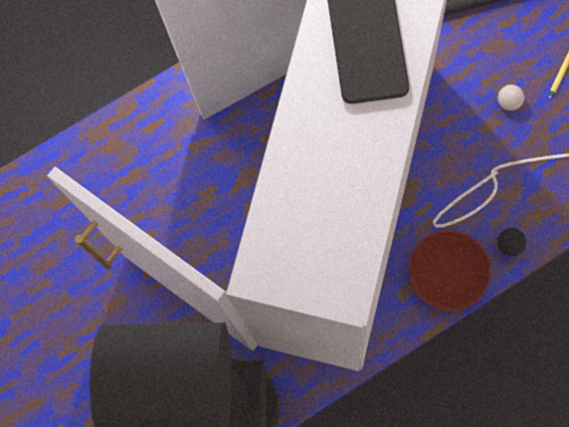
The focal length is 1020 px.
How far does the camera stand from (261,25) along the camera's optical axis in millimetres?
1428

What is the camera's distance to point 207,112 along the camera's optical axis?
5.254 feet

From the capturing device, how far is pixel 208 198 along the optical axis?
158.7cm

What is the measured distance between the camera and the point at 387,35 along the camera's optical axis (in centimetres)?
117.2

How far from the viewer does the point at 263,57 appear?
1.526 meters

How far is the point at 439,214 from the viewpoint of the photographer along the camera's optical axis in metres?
1.553

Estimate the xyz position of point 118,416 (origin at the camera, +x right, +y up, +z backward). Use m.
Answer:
(-0.143, -0.175, -0.887)

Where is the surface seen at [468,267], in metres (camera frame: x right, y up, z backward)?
(0.276, -0.081, -1.530)

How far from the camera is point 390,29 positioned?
1.174 metres

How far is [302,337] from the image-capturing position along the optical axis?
1302 mm

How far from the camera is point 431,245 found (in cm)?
153.2

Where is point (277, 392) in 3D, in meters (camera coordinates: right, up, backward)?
(-0.011, -0.259, -1.480)
